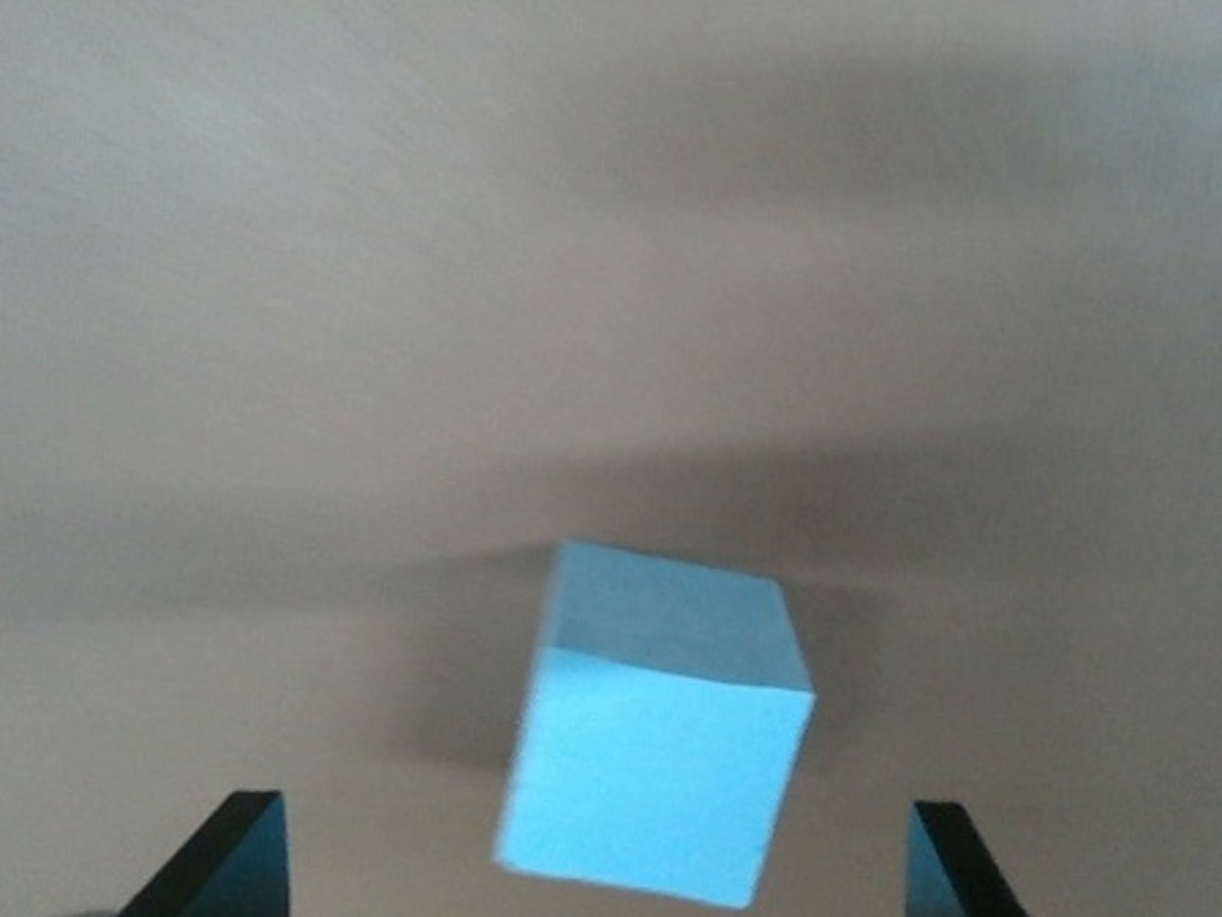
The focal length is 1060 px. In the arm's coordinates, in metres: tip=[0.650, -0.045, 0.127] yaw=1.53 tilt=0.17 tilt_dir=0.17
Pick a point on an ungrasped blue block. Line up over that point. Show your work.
Ungrasped blue block: pixel (670, 695)
Where the gripper would land: (604, 677)
Error right in the picture ≈ 0.014 m
Error up in the picture ≈ -0.004 m
Picture right, in the arm's axes = (cos(yaw), sin(yaw)) = (cos(1.53), sin(1.53)) = (0.041, 0.999)
Picture up, in the arm's axes = (-sin(yaw), cos(yaw)) = (-0.999, 0.041)
Move = error right × picture right + error up × picture up = 0.014 × (0.041, 0.999) + (-0.004) × (-0.999, 0.041) = (0.005, 0.014) m
Target = tip + move = (0.650, -0.045) + (0.005, 0.014) = (0.655, -0.031) m
Length of the move = √(0.005² + 0.014²) = 0.015 m
Lined up already (within 0.02 m)? 0.015 < 0.02, so yes
